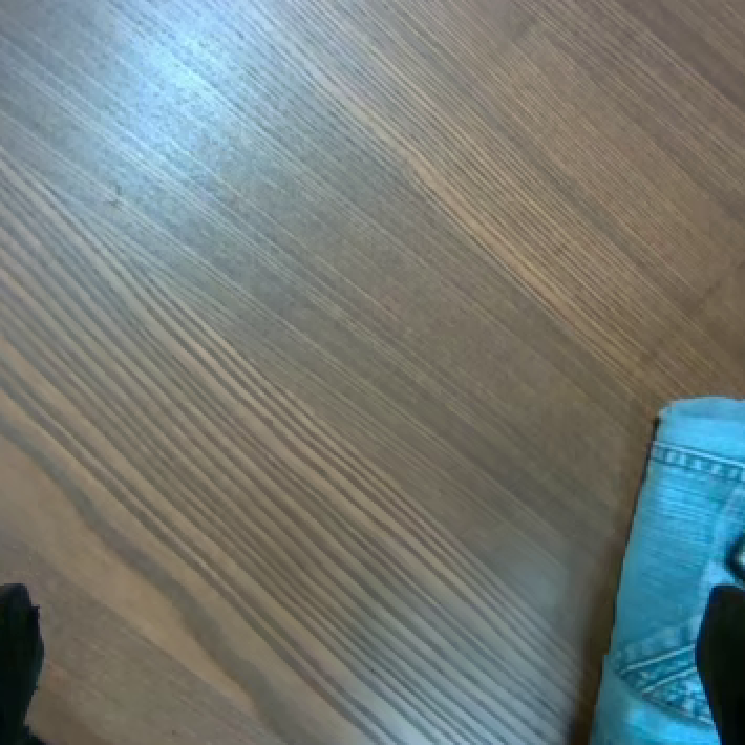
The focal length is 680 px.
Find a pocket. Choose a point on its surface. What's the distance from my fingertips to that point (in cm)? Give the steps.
Where the fingertips would meet: at (367, 620), depth ~ 9.5 cm
Pocket: at (706, 494), depth ~ 32.9 cm
Ahead = object depth - fingertip depth = 32.9 - 9.5 = 23.4 cm
Right of the fingertips ~ 16.2 cm
Down from the fingertips ~ 2.2 cm
Total distance = sqrt(ahead**2 + right**2 + down**2) = sqrt(23.4**2 + 16.2**2 + 2.2**2) = 28.5 cm
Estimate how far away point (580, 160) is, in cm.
34.7
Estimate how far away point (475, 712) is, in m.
0.381
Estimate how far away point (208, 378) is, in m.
0.349
